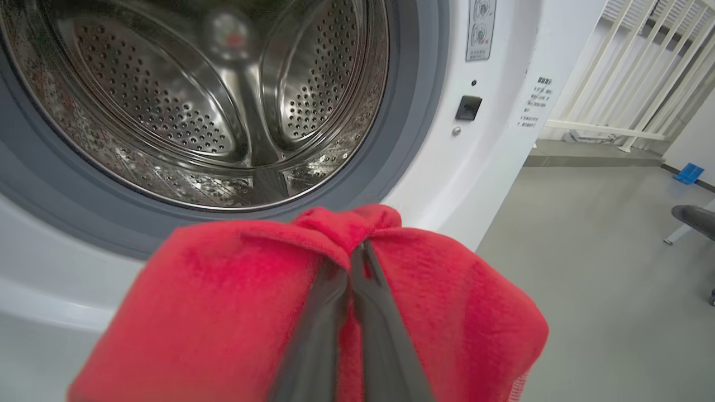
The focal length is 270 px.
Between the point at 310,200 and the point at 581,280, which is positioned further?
the point at 581,280

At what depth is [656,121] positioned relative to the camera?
4.904ft

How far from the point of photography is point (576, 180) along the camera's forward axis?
1324 mm

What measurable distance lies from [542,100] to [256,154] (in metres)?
0.47

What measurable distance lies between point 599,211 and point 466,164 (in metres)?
1.22

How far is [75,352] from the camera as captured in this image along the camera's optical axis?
21.8 cm

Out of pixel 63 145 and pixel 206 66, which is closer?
pixel 63 145

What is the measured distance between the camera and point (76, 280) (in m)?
0.20

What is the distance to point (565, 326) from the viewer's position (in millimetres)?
621

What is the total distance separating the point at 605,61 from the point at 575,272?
1137 millimetres

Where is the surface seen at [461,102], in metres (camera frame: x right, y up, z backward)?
(0.093, 0.081, -0.240)

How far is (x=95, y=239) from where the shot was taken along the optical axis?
0.19 meters

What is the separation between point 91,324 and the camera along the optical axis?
215 millimetres

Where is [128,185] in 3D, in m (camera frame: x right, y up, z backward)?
(-0.216, 0.008, -0.251)

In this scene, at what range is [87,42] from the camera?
0.38 m

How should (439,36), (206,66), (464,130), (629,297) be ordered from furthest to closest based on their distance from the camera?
(629,297)
(206,66)
(464,130)
(439,36)

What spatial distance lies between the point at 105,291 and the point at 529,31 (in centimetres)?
40.5

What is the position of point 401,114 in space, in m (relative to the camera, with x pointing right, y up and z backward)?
(0.039, 0.069, -0.237)

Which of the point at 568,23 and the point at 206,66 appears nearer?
the point at 568,23

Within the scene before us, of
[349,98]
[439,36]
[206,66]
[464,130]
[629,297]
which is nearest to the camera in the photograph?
[439,36]

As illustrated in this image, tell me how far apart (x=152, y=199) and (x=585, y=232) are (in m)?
1.26

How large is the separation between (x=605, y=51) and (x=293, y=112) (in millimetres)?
1549

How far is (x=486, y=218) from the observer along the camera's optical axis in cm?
32.6
